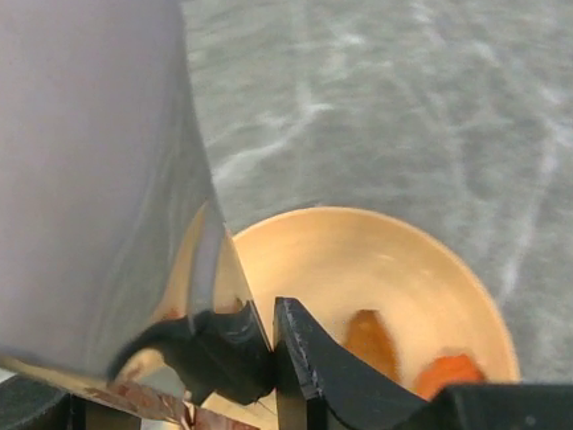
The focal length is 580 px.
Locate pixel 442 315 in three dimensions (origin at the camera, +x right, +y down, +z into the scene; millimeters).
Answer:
(94, 62, 357)

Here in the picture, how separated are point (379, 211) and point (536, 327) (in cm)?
12.1

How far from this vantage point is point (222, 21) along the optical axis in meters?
0.446

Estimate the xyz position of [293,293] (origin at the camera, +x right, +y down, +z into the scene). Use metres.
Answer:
(0.003, 0.048, 0.356)

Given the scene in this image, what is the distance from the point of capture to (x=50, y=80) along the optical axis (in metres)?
0.059

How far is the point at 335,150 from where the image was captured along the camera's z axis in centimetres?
40.9

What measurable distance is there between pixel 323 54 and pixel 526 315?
0.757ft

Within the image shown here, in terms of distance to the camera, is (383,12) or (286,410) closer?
(286,410)

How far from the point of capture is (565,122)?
1.407ft

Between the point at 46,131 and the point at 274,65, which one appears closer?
the point at 46,131

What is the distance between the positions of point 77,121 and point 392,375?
30.2 cm

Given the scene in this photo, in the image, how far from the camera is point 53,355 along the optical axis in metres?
0.060

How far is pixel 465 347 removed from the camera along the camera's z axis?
0.348m

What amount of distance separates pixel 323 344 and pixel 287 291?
0.252 metres

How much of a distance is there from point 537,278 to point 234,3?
0.298 m

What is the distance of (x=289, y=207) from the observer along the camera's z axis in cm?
38.9

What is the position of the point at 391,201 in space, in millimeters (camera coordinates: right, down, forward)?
(70, -9, 396)

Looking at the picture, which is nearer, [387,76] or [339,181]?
[339,181]

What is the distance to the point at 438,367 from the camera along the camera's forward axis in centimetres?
33.6

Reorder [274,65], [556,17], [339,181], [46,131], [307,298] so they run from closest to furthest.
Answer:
[46,131] < [307,298] < [339,181] < [274,65] < [556,17]

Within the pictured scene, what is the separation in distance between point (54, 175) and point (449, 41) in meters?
0.437

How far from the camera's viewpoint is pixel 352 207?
392 mm

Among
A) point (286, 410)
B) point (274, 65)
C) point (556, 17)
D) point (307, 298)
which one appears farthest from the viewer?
point (556, 17)
